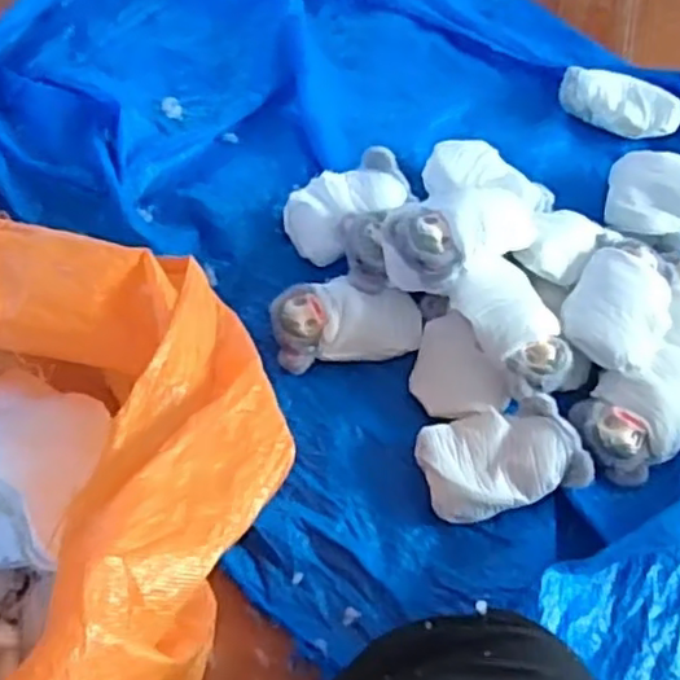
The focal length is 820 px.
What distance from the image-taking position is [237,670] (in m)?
0.813

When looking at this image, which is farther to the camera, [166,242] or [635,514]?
[166,242]

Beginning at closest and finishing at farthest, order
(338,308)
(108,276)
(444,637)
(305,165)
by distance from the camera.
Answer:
(444,637) < (108,276) < (338,308) < (305,165)

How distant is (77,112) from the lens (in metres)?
1.234

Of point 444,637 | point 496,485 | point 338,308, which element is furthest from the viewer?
point 338,308

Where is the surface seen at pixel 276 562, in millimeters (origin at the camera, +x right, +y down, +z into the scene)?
(-67, 235, 874)

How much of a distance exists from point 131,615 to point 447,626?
222 millimetres

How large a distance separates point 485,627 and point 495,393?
1.272ft

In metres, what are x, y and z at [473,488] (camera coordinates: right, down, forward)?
(0.143, 0.160, 0.884)

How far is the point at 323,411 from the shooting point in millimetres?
979

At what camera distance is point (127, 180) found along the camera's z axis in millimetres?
1129

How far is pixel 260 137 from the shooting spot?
119.9 centimetres

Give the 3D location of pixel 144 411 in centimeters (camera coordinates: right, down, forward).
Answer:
(-16.1, 5.8, 67.9)

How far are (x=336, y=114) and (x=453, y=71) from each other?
223 mm

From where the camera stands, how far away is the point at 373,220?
3.445 feet

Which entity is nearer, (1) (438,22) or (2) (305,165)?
(2) (305,165)

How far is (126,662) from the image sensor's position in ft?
1.647

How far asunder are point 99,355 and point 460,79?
816mm

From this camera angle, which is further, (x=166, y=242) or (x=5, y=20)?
(x=5, y=20)

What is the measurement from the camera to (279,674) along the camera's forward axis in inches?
31.84

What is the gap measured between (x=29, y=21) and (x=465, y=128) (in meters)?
0.714

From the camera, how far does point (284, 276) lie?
3.657 feet

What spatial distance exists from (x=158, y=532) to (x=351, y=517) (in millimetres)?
361
